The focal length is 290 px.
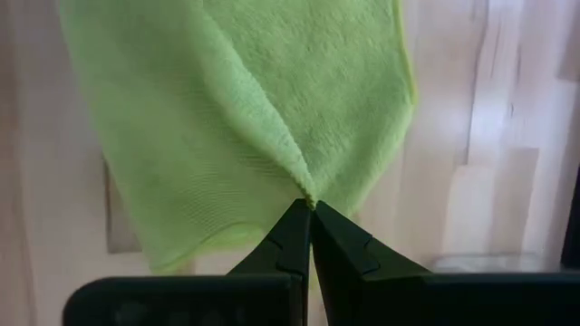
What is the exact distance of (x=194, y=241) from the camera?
0.486 ft

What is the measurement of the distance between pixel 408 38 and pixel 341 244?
16.3 centimetres

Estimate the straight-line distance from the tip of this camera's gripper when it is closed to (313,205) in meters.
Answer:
0.009

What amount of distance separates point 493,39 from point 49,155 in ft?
0.916

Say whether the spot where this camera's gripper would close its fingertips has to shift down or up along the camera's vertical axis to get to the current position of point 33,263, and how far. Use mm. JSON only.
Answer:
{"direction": "down", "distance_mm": 30}

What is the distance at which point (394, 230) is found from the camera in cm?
20.4

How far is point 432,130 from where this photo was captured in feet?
0.660

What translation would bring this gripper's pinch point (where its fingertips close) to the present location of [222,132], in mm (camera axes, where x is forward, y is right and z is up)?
(37, -43, 34)

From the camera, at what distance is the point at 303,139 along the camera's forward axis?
0.167 m

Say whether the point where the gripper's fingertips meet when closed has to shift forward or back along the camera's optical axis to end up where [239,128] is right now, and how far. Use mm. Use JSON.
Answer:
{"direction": "forward", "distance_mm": 38}

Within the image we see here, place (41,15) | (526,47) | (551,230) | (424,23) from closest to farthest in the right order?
(41,15) → (424,23) → (526,47) → (551,230)

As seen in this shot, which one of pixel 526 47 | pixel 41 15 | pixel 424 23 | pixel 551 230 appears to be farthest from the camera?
pixel 551 230

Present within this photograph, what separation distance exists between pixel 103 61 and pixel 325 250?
0.432 feet

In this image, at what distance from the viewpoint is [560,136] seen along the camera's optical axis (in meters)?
0.241

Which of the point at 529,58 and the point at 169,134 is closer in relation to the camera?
the point at 169,134

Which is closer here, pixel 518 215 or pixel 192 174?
pixel 192 174

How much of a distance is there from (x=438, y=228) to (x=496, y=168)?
0.220ft

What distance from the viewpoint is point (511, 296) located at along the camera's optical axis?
0.034m

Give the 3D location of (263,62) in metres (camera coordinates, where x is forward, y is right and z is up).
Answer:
(0.158, -0.013, 0.054)

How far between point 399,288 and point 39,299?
18.0cm

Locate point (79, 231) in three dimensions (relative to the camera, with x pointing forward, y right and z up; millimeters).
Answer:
(146, -105, -34)

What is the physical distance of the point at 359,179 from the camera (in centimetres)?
18.0

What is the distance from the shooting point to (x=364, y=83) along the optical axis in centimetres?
17.8

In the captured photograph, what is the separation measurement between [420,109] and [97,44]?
7.39 inches

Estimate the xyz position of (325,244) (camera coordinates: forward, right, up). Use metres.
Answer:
(0.084, 0.011, -0.023)

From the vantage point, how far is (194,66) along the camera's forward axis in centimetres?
14.4
